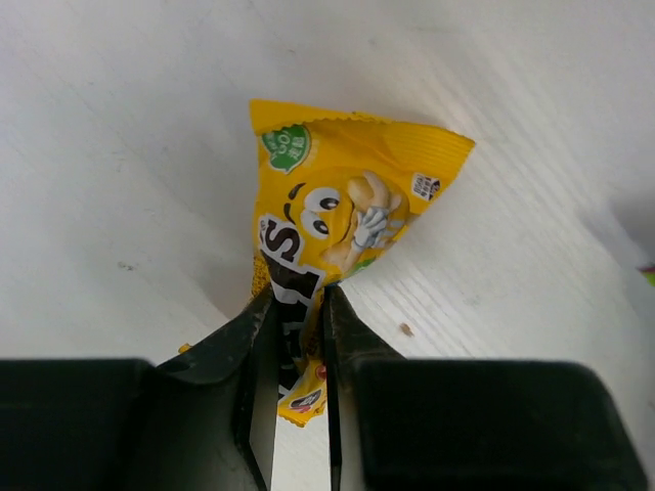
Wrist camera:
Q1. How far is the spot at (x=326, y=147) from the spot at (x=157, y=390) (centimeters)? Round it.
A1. Roughly 10 cm in a straight line.

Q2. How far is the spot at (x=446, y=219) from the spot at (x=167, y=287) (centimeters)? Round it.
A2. Roughly 12 cm in a straight line.

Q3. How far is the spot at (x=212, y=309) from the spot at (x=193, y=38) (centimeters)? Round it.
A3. Roughly 10 cm in a straight line.

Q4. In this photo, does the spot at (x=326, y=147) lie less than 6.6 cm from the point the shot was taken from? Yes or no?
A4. no

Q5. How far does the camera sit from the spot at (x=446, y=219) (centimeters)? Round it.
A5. 14 cm from the camera.

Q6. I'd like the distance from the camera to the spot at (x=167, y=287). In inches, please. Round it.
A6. About 7 in from the camera.

